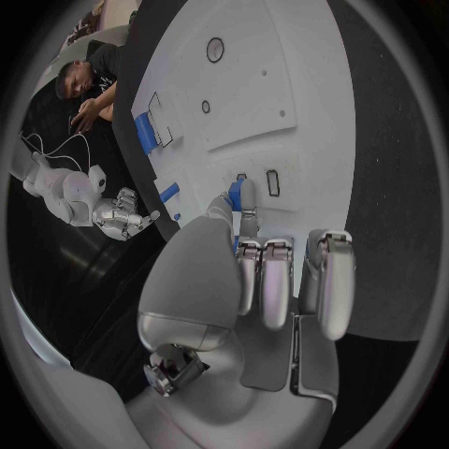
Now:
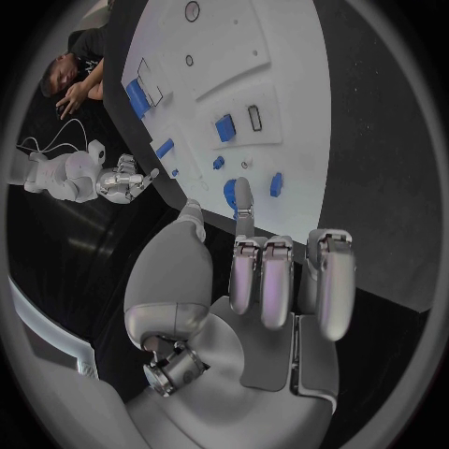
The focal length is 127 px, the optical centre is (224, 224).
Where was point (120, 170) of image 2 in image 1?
[119, 205]
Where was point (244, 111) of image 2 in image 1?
[262, 174]
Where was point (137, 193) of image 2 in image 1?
[134, 232]
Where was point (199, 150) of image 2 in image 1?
[206, 201]
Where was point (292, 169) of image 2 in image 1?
[305, 236]
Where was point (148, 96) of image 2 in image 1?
[157, 134]
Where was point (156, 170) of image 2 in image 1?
[157, 213]
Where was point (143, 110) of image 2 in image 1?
[150, 148]
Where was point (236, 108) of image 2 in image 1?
[253, 170]
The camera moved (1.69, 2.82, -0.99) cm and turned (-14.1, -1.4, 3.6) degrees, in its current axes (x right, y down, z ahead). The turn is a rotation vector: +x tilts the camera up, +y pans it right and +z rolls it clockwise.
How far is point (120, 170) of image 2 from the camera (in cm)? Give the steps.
Match in image 1: (119, 205)
Lens distortion: too large to triangulate
Depth ≈ 24.3 cm
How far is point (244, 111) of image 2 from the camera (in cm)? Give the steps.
Match in image 1: (262, 174)
Lens distortion: too large to triangulate
Depth ≈ 12.4 cm
